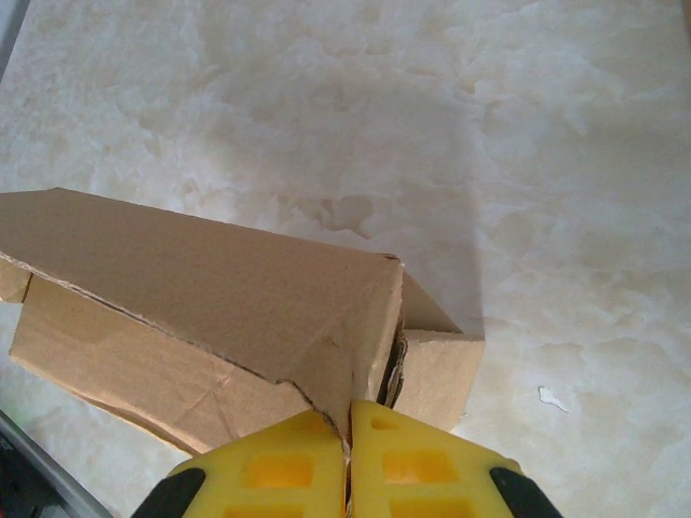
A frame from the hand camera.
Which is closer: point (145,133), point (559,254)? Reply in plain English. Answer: That would be point (559,254).
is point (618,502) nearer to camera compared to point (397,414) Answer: No
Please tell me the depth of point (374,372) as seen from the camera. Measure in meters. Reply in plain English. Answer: About 0.097 m.
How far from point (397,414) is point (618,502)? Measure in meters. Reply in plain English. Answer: Around 0.186 m, point to point.
